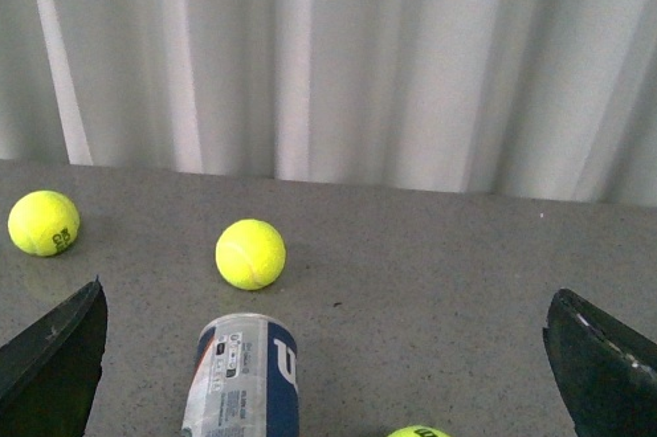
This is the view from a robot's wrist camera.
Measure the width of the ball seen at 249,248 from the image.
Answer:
69 mm
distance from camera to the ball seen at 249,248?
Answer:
Close to 503 mm.
